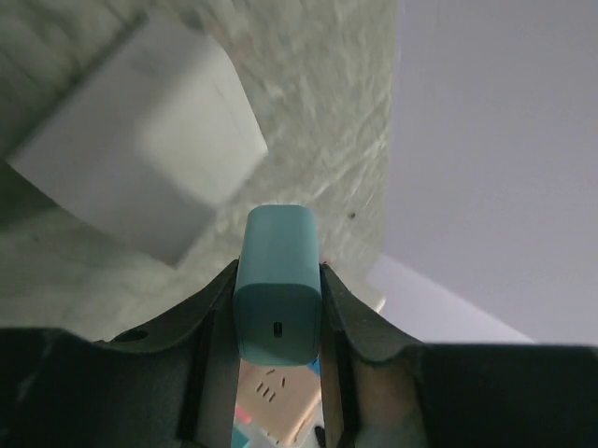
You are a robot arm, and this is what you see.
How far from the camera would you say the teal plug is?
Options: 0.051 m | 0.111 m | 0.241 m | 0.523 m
0.111 m
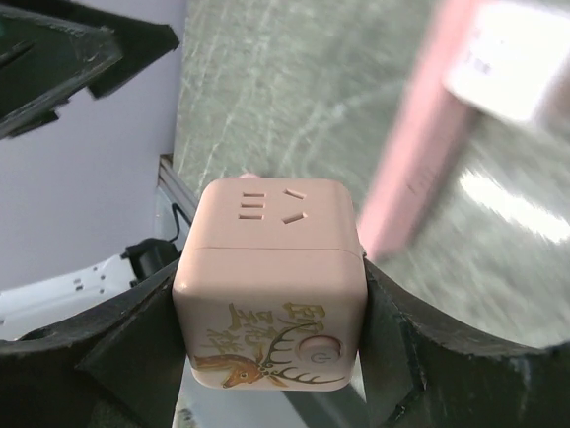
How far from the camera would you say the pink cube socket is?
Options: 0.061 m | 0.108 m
0.108 m
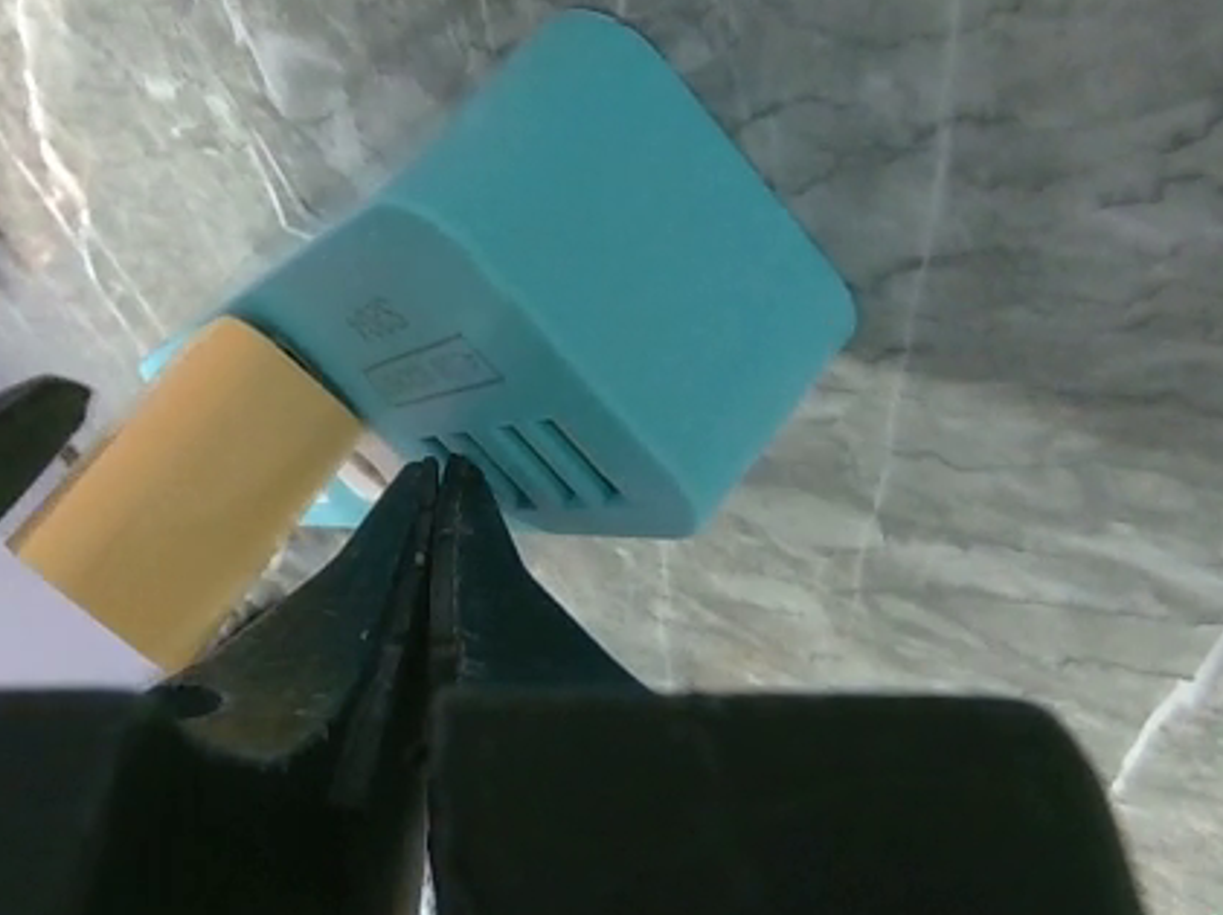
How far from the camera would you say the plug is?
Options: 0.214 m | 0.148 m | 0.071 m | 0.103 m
0.148 m
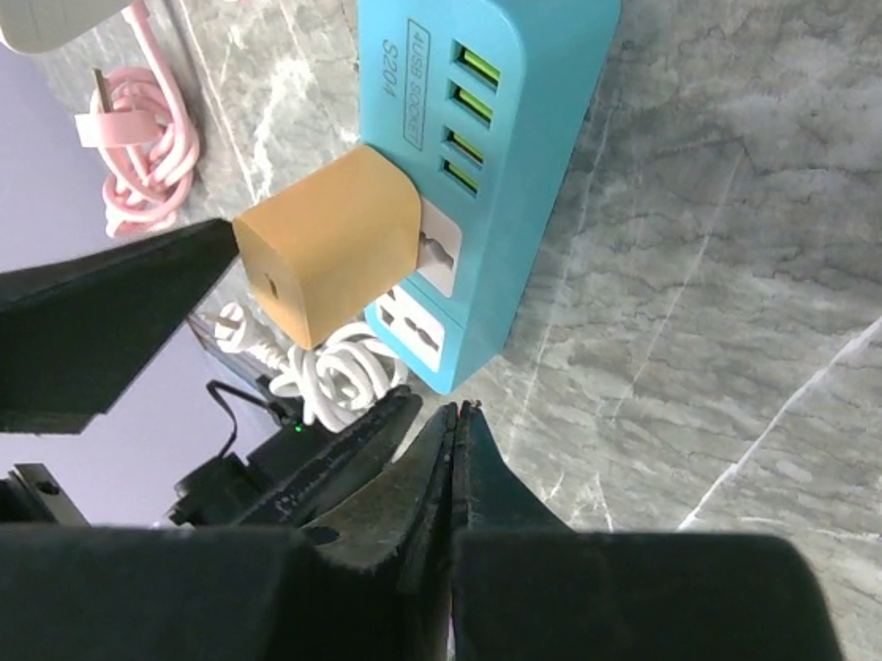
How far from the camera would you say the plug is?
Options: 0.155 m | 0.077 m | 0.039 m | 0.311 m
0.155 m
